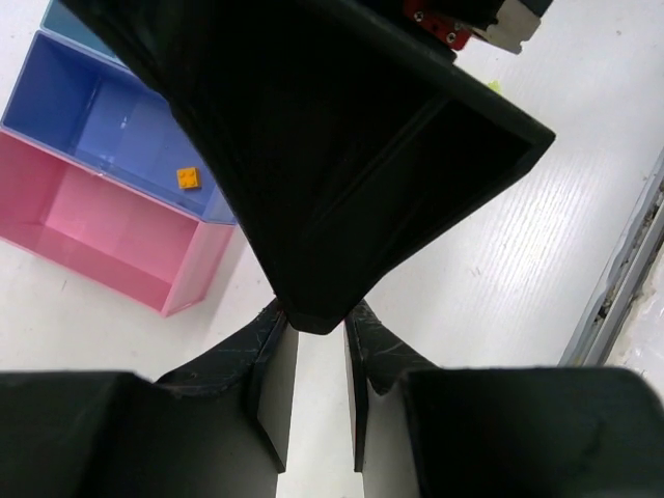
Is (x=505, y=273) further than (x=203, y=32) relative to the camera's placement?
Yes

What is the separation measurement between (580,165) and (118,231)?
39.9cm

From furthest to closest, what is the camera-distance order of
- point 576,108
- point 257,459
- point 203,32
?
point 576,108, point 257,459, point 203,32

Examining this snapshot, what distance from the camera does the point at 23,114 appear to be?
0.297m

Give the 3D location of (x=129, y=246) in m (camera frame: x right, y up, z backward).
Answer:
(-0.181, 0.007, -0.354)

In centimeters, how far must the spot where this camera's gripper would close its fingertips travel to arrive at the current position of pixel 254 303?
21.6

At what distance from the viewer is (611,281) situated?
1.108 feet

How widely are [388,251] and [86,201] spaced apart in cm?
34.9

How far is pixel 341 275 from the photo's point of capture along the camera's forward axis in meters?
0.101

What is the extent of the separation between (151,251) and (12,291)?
13.7 cm

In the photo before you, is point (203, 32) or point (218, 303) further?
point (218, 303)

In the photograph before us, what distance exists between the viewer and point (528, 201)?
339mm

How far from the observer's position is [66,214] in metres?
0.356

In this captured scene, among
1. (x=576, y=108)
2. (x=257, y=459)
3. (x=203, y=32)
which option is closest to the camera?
(x=203, y=32)

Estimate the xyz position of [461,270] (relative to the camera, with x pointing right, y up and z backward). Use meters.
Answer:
(0.107, -0.013, -0.344)

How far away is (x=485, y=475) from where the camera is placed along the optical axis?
0.029 metres

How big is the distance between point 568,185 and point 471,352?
16.2 cm

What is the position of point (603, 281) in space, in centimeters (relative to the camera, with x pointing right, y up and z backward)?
(22.6, -2.3, -33.8)

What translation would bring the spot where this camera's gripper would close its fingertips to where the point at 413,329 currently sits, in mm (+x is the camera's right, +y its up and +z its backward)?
(73, -48, -198)

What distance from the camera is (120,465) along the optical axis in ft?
0.125

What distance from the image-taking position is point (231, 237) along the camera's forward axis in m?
0.352

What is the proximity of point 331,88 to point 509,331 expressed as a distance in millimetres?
323

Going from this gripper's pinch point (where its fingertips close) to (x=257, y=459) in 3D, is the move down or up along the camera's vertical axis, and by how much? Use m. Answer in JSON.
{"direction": "down", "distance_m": 0.026}

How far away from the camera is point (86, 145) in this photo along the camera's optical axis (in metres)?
0.352

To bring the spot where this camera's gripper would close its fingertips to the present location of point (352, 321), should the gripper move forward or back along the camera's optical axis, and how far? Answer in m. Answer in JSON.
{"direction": "back", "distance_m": 0.038}

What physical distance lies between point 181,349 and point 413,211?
12.71 inches
